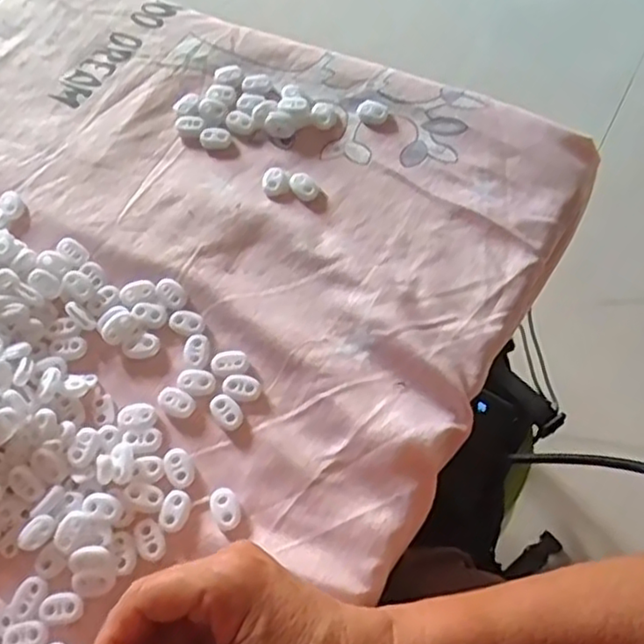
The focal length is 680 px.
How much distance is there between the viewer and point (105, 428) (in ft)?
1.27

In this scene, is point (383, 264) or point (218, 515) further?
point (383, 264)

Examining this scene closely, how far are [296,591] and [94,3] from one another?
47.7 cm

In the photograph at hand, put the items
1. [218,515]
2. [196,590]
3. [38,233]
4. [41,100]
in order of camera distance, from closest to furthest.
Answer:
[196,590], [218,515], [38,233], [41,100]

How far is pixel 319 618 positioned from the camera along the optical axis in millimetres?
291

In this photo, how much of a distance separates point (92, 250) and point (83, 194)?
47 millimetres

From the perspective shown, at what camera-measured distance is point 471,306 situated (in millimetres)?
418

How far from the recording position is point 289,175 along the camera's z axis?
460 millimetres

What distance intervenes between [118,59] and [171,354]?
25.2cm

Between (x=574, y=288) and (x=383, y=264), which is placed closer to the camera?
(x=383, y=264)

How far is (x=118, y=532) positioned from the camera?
36.3cm

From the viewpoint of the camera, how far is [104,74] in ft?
1.68

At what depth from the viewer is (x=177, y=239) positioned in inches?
17.44

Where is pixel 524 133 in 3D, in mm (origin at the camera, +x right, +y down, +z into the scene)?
(138, -129, 462)

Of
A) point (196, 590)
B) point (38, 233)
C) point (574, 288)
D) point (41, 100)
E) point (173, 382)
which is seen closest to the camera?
point (196, 590)

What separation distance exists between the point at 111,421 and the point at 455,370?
0.663ft

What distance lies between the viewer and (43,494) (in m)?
0.37

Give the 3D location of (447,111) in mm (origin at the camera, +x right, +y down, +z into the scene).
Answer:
(88, -147, 474)

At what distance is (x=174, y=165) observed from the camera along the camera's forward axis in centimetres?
47.1

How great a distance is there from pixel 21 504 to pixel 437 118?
14.17 inches

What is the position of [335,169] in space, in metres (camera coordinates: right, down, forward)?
(0.009, -0.106, 0.468)

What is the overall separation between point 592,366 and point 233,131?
488 mm

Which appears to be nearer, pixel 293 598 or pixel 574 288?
pixel 293 598
